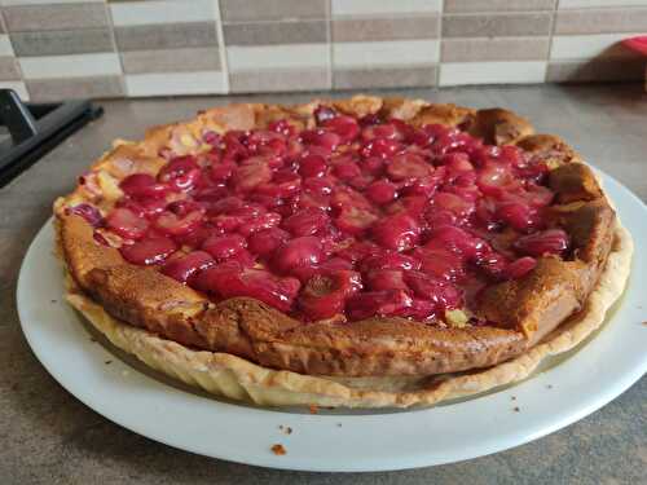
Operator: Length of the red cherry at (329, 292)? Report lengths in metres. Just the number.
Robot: 0.032
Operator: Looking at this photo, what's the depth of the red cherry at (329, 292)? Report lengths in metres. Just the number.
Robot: 0.433
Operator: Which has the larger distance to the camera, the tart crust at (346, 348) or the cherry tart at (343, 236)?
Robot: cherry tart
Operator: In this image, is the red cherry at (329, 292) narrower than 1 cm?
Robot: No.
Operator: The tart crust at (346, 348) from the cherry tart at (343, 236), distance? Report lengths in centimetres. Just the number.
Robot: 10.8
